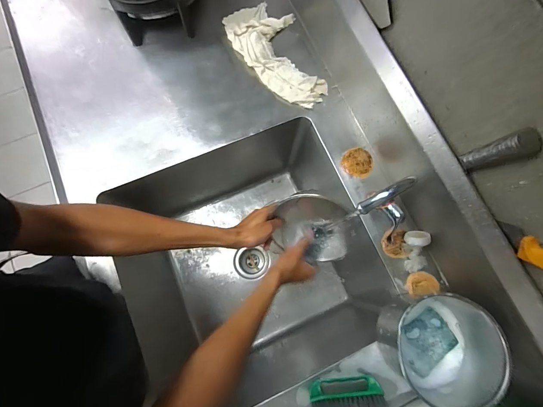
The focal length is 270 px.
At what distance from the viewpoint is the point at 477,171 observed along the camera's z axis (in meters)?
0.429

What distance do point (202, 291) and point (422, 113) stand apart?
0.754 m

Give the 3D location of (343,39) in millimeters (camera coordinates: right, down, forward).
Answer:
(173, -396, 641)

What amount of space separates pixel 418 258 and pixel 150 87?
0.713m

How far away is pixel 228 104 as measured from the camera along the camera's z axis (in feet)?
2.080

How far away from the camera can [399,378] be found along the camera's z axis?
513 millimetres

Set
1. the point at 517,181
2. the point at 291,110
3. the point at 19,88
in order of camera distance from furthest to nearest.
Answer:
1. the point at 19,88
2. the point at 291,110
3. the point at 517,181

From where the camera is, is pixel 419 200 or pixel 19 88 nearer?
pixel 419 200

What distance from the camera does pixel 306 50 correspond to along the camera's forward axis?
69.3 centimetres

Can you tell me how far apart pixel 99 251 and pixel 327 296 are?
26.58 inches

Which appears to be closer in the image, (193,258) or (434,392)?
(434,392)

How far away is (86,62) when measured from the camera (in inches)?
25.40

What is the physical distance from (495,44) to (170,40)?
0.664 m

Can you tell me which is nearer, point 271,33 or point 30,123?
point 271,33

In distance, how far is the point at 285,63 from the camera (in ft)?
2.144

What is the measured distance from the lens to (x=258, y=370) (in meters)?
0.663

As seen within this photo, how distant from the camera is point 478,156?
0.402 metres

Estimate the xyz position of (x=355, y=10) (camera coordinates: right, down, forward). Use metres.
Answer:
(0.167, -0.383, 0.530)

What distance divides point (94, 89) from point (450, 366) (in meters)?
0.959

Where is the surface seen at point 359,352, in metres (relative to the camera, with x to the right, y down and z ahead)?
(0.173, 0.292, 0.521)

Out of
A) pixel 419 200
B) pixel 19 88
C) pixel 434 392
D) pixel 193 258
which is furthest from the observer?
pixel 19 88

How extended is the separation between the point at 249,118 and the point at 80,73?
426mm

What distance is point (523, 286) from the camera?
0.422 m
